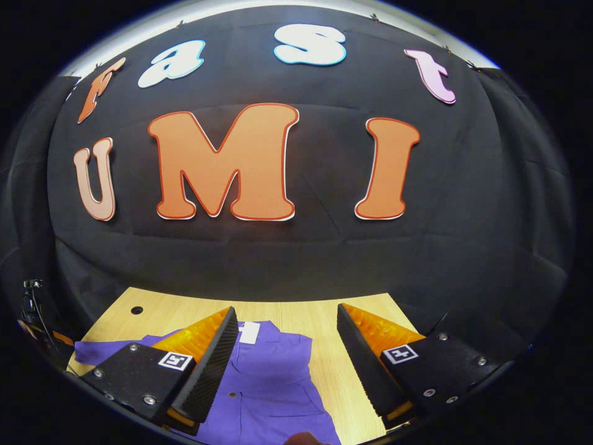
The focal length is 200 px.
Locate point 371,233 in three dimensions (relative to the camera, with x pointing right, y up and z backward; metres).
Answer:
(0.216, -0.036, -0.540)

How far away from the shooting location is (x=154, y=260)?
1.665ft

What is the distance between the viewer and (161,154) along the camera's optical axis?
36.1 cm

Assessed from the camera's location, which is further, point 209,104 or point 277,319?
point 277,319

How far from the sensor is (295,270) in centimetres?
57.5

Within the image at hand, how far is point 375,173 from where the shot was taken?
0.451 m

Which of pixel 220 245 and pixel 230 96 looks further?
pixel 220 245

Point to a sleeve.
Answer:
(99,351)

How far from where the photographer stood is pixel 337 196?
47.2 cm

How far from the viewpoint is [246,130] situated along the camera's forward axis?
1.210 feet

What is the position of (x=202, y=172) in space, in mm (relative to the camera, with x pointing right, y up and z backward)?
(-207, 129, -397)

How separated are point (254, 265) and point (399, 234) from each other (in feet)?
1.478

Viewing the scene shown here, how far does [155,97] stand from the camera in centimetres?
29.7

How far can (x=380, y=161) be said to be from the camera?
17.18 inches

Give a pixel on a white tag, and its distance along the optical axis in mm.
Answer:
(248, 332), 488 mm

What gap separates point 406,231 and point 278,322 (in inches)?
20.28

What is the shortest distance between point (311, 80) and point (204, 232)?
1.644ft

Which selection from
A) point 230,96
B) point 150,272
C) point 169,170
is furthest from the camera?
point 150,272

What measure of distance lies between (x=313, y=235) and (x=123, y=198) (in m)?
0.553
